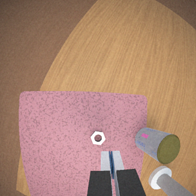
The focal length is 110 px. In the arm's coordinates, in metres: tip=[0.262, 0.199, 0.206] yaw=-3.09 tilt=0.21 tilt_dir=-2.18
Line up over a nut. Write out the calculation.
Nut: at (100, 140)
Where the gripper would land: (101, 138)
Gap right in the image ≈ -0.003 m
Gap up in the image ≈ -0.004 m
Image right, in the arm's axes = (cos(yaw), sin(yaw)) = (cos(-3.09), sin(-3.09)) = (-0.999, -0.052)
Image up, in the arm's axes = (-sin(yaw), cos(yaw)) = (0.052, -0.999)
Move = gap right · image right + gap up · image up = -0.003 · (-0.999, -0.052) + (-0.004) · (0.052, -0.999) = (0.003, 0.004) m
New position = tip + move = (0.262, 0.199) + (0.003, 0.004) = (0.265, 0.203) m
Length of the move = √(0.003² + 0.004²) = 0.005 m
Lined up already (within 0.02 m)? 0.005 < 0.02, so yes
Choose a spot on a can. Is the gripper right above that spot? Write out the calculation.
Can: at (158, 144)
Where the gripper would land: (101, 138)
Gap right in the image ≈ 0.099 m
Gap up in the image ≈ 0.004 m
Image right, in the arm's axes = (cos(yaw), sin(yaw)) = (cos(-3.09), sin(-3.09)) = (-0.999, -0.052)
Image up, in the arm's axes = (-sin(yaw), cos(yaw)) = (0.052, -0.999)
Move = gap right · image right + gap up · image up = 0.099 · (-0.999, -0.052) + 0.004 · (0.052, -0.999) = (-0.099, -0.009) m
New position = tip + move = (0.262, 0.199) + (-0.099, -0.009) = (0.163, 0.190) m
Length of the move = √((-0.099)² + (-0.009)²) = 0.099 m
Lined up (within 0.02 m)? 0.099 ≥ 0.02, so no
